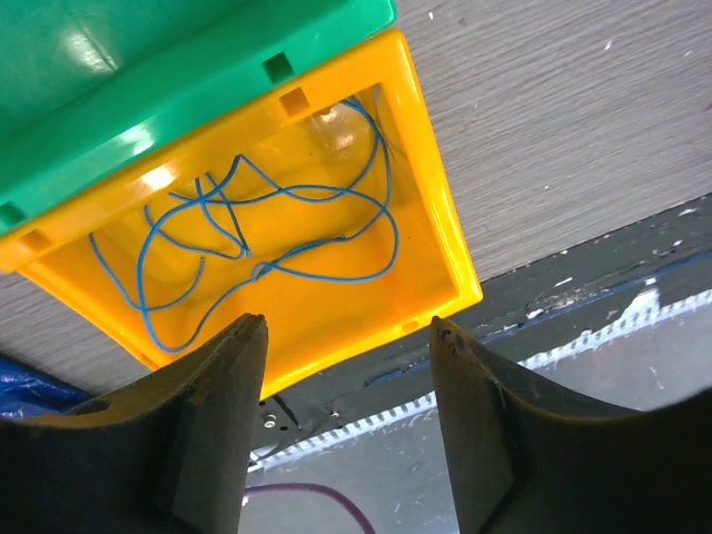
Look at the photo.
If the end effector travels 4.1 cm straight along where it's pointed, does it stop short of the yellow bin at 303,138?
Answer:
Yes.
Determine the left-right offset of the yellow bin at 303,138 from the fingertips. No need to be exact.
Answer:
Should be 2 cm left.
